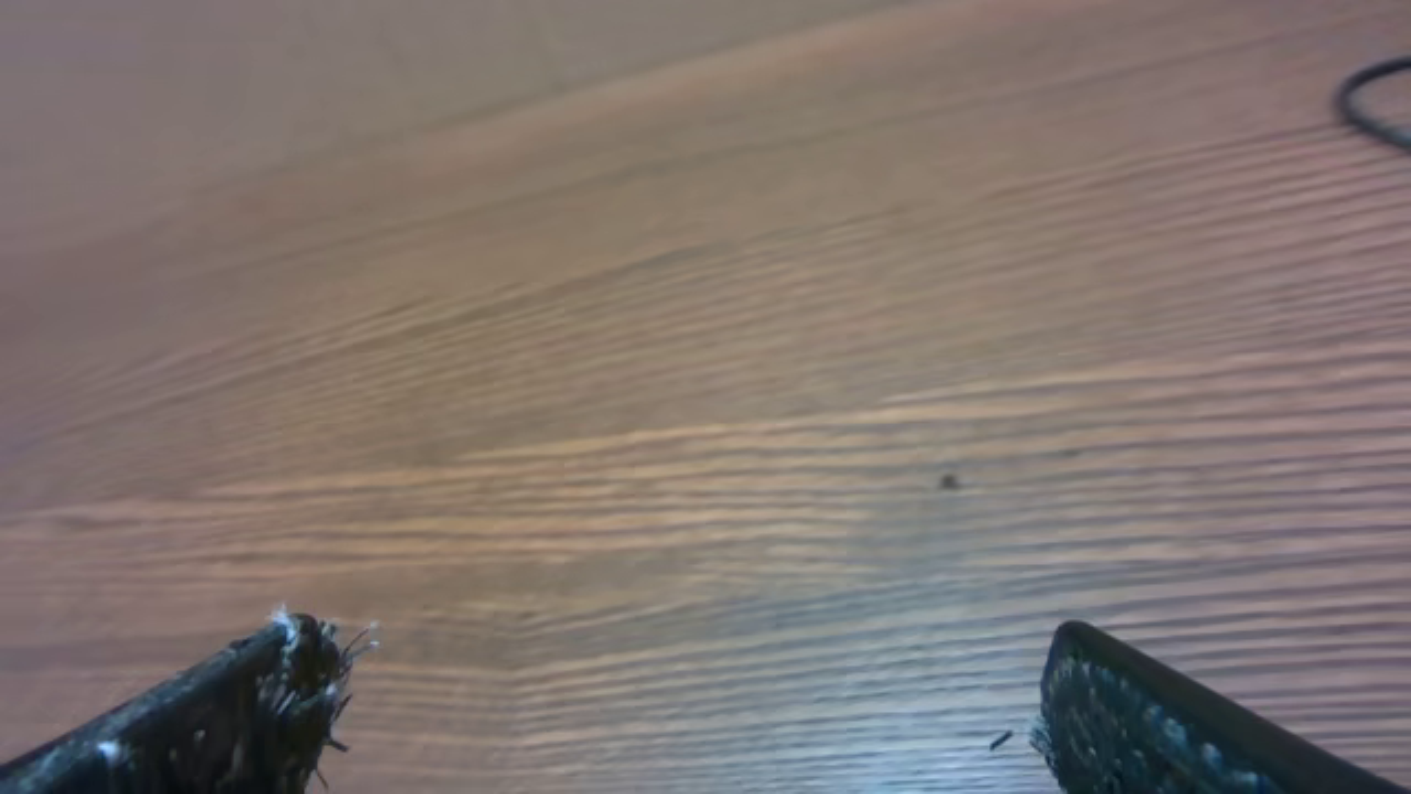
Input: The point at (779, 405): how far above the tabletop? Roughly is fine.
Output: 0 centimetres
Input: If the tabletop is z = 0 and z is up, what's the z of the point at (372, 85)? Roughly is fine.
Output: 4 centimetres
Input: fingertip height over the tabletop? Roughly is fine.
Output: 11 centimetres
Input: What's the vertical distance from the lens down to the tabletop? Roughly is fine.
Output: 19 centimetres
